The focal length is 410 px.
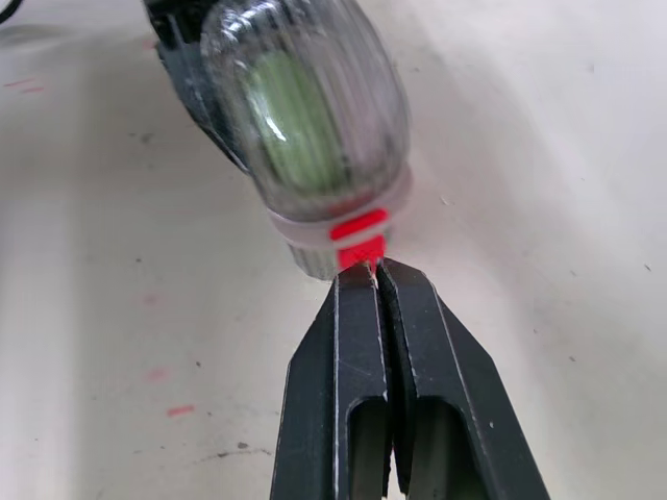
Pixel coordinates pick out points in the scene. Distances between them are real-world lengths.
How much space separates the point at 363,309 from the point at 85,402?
178mm

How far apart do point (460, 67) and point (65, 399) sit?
0.28 m

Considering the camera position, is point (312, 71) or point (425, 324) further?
point (312, 71)

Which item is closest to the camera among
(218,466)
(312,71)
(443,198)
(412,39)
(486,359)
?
(486,359)

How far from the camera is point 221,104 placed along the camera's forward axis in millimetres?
118

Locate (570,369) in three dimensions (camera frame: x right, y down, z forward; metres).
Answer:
(0.096, 0.048, 0.162)

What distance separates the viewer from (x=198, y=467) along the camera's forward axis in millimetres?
169

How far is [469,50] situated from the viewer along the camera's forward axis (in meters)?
0.25

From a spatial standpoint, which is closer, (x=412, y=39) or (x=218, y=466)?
(x=218, y=466)

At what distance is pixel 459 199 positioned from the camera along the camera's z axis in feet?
0.66

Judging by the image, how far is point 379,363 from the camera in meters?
0.06

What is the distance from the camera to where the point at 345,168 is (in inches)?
4.25

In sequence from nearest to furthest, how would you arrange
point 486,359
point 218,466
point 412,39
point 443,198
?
point 486,359 → point 218,466 → point 443,198 → point 412,39

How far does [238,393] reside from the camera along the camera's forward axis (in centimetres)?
18.0

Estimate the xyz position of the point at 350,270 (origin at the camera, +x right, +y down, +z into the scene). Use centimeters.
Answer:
(0.4, 0.4, 9.1)

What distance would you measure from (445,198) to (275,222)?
0.11m

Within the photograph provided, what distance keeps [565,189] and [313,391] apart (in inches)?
7.41

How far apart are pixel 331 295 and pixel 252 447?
12.3cm

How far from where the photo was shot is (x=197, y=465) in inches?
6.68

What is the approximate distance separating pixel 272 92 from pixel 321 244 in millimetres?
45

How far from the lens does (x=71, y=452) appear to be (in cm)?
17.9

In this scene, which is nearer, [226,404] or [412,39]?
[226,404]

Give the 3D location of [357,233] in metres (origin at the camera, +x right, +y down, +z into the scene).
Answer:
(0.007, -0.005, 0.122)
